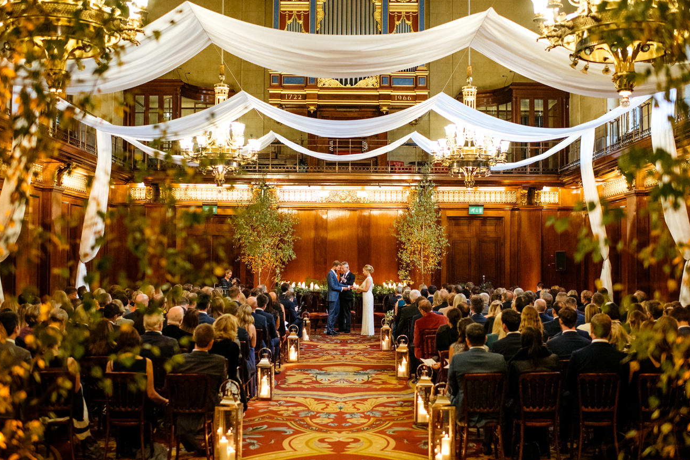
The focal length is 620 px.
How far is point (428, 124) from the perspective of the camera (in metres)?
18.3

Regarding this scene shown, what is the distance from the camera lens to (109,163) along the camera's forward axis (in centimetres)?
1100

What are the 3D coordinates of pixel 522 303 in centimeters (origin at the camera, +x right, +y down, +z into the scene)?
(213, 89, 747)

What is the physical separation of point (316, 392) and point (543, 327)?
296 centimetres

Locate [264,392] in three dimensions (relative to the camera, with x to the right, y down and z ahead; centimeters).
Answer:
(-99, 200, 758)

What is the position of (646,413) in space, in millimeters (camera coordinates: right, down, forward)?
(2553, 1555, 5276)

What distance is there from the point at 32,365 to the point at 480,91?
57.1 feet

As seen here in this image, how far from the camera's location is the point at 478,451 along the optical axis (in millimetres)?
5738

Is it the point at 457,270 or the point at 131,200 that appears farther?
the point at 457,270

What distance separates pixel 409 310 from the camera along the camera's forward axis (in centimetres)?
921

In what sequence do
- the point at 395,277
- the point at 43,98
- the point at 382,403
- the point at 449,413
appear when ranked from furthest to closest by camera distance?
the point at 395,277, the point at 382,403, the point at 449,413, the point at 43,98

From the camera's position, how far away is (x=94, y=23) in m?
3.78

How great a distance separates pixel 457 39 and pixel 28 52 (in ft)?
18.1

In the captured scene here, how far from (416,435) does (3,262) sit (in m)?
4.73

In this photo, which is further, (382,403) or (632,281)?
(632,281)

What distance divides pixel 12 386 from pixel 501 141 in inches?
431

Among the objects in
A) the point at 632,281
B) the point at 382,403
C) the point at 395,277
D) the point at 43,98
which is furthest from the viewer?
the point at 395,277

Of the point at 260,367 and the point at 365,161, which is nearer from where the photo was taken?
the point at 260,367

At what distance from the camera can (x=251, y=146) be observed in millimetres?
11420

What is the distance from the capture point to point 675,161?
1650 mm

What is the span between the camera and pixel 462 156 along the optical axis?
1022 centimetres

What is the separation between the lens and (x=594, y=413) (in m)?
5.19

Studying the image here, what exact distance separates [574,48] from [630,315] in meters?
2.43
